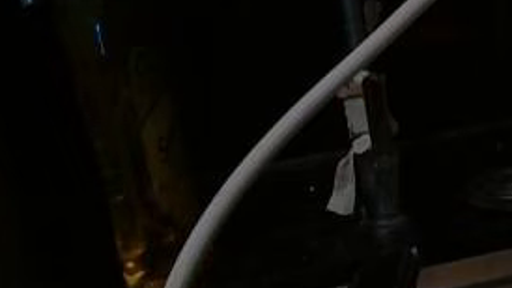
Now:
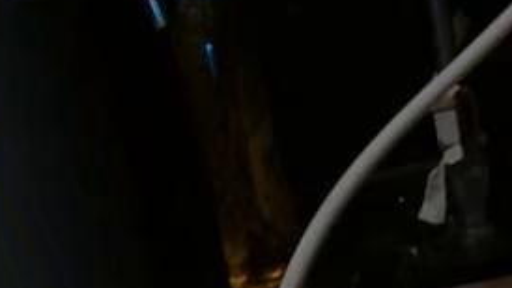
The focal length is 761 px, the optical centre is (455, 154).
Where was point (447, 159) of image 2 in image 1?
[356, 149]
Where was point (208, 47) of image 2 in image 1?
[97, 28]
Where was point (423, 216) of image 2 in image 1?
[331, 206]
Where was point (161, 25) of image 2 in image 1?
[29, 1]
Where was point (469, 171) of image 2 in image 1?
[379, 160]
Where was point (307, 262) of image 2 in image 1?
[196, 259]
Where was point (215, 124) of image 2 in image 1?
[105, 109]
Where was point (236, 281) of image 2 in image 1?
[131, 277]
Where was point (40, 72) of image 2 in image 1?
out of view
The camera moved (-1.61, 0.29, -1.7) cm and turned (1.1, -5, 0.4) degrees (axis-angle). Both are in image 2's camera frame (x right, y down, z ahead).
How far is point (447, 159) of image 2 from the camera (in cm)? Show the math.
Match in image 1: (356, 149)
Lens distortion: small
Corrected for the turn = (356, 149) rotated by (-1.1, 5, -0.4) degrees = (423, 164)
Parallax in x = 423 - 447 = -24 px
Pixels from centre = 423 - 455 = -32 px
Depth = (focal length * move right - pixels from centre * move ahead) / parallax = (761 * (-1.61) - (-32) * (-1.7)) / (-24) = (-1225.21 - 54.4) / (-24) = -1279.61 / (-24) = 53.3 cm
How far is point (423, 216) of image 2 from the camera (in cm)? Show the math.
Match in image 1: (331, 206)
Lens distortion: small
Corrected for the turn = (331, 206) rotated by (-1.1, 5, -0.4) degrees = (399, 221)
Parallax in x = 399 - 423 = -24 px
Pixels from centre = 399 - 455 = -56 px
Depth = (focal length * move right - pixels from centre * move ahead) / parallax = (761 * (-1.61) - (-56) * (-1.7)) / (-24) = (-1225.21 - 95.2) / (-24) = -1320.41 / (-24) = 55.0 cm
